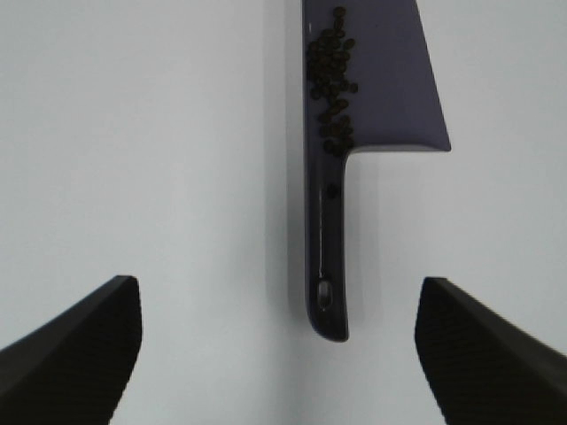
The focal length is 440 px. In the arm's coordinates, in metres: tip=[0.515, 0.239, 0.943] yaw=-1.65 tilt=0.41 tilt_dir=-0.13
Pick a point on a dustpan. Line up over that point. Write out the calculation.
Dustpan: pixel (383, 79)
Where the gripper would land: (268, 243)
Gap right in the image ≈ 0.098 m
Gap up in the image ≈ 0.144 m
Image right, in the arm's axes = (cos(yaw), sin(yaw)) = (cos(-1.65), sin(-1.65)) = (-0.079, -0.997)
Image up, in the arm's axes = (-sin(yaw), cos(yaw)) = (0.997, -0.079)
Move = gap right × image right + gap up × image up = 0.098 × (-0.079, -0.997) + 0.144 × (0.997, -0.079) = (0.136, -0.109) m
New position = tip + move = (0.515, 0.239) + (0.136, -0.109) = (0.651, 0.130) m
Length of the move = √(0.136² + (-0.109)²) = 0.174 m
Lined up to begin with (within 0.02 m)? 0.174 ≥ 0.02, so no
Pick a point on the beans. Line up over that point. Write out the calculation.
Beans: pixel (329, 79)
Where the gripper would land: (268, 243)
Gap right in the image ≈ 0.050 m
Gap up in the image ≈ 0.142 m
Image right, in the arm's axes = (cos(yaw), sin(yaw)) = (cos(-1.65), sin(-1.65)) = (-0.079, -0.997)
Image up, in the arm's axes = (-sin(yaw), cos(yaw)) = (0.997, -0.079)
Move = gap right × image right + gap up × image up = 0.050 × (-0.079, -0.997) + 0.142 × (0.997, -0.079) = (0.138, -0.061) m
New position = tip + move = (0.515, 0.239) + (0.138, -0.061) = (0.653, 0.178) m
Length of the move = √(0.138² + (-0.061)²) = 0.151 m
Lined up to begin with (within 0.02 m)? 0.151 ≥ 0.02, so no
